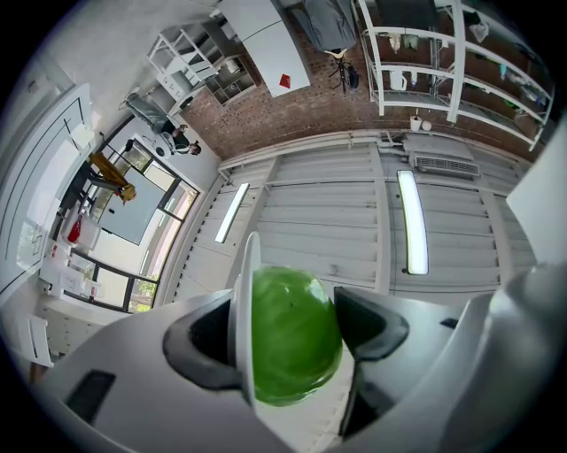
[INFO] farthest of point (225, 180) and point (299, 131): point (225, 180)
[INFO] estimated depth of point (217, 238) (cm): 200
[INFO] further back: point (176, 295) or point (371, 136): point (176, 295)
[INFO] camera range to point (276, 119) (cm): 213
